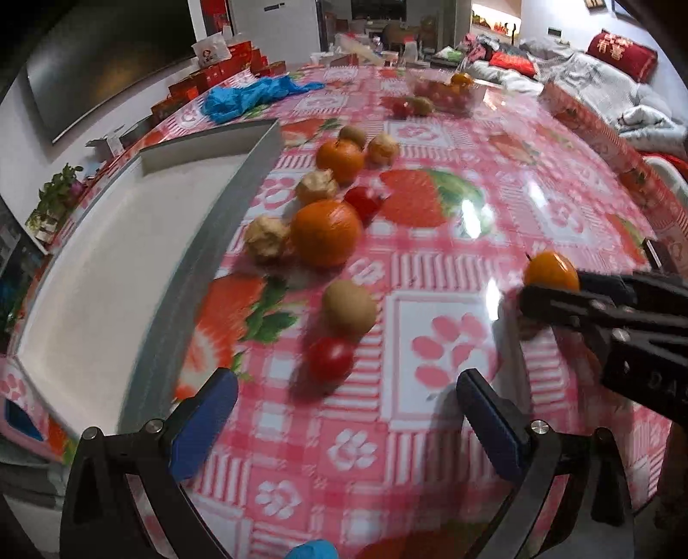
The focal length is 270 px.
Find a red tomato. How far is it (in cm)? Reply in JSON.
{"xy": [330, 356], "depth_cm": 10.7}
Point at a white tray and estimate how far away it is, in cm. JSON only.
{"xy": [168, 193], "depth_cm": 21.2}
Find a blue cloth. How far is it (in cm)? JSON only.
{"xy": [225, 103], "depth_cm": 33.4}
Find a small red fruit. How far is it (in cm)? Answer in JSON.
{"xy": [402, 109], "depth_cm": 26.2}
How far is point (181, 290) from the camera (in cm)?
11.6
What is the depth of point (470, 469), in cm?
8.9
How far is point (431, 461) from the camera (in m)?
0.094
